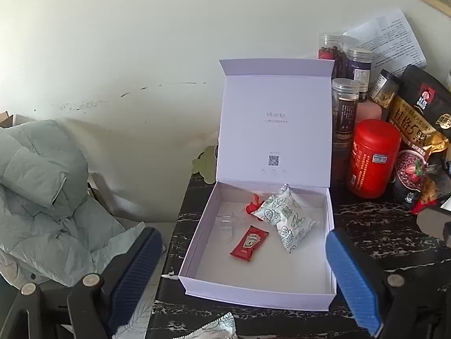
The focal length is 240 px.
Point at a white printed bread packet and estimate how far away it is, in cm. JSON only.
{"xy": [279, 211], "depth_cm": 40.4}
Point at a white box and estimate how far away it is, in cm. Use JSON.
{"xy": [277, 103], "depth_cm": 47.7}
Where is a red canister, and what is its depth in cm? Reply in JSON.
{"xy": [376, 139], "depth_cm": 41.6}
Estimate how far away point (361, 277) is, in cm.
7.5
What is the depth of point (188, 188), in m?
0.568
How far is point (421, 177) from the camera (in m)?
0.409
